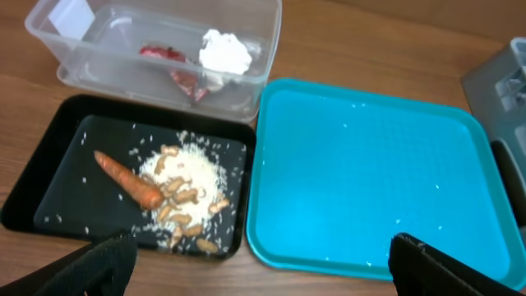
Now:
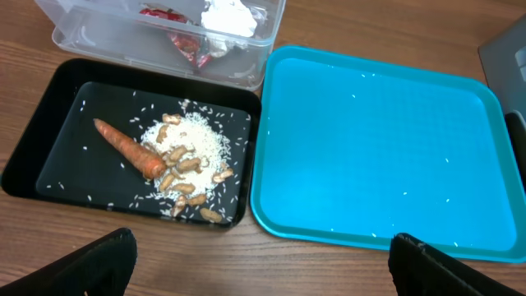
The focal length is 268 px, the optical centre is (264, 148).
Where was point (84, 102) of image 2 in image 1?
[85, 135]
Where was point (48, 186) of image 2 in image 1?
[46, 219]
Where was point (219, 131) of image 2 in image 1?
[215, 162]
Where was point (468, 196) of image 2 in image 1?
[460, 223]
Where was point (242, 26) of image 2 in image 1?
[237, 63]
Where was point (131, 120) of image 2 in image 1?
[131, 152]
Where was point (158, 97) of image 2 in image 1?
[156, 129]
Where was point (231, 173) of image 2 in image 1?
[227, 203]
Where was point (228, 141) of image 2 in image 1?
[224, 171]
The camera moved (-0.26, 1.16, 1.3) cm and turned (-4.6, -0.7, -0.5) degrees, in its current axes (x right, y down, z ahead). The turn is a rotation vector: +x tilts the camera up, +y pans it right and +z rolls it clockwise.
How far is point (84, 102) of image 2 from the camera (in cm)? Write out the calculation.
Same point in image 1: (85, 135)
Lens distortion: small
With the camera's turn undone = (85, 135) rotated by (4.6, 0.7, 0.5) degrees = (89, 112)
Parallax in y = 112 - 102 = 10 px
Pixels from centre = 112 - 148 = -36 px
Depth = (focal length * move down - pixels from centre * move ahead) / parallax = (268 * 1.16 - (-36) * 1.3) / 10 = (310.88 - (-46.8)) / 10 = 357.68 / 10 = 35.8 cm
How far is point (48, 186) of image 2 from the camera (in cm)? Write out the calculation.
Same point in image 1: (46, 219)
Lens distortion: small
With the camera's turn undone = (46, 219) rotated by (4.6, 0.7, 0.5) degrees = (55, 194)
Parallax in y = 194 - 186 = 8 px, too small to triangulate
Estimated depth: about 32.1 cm
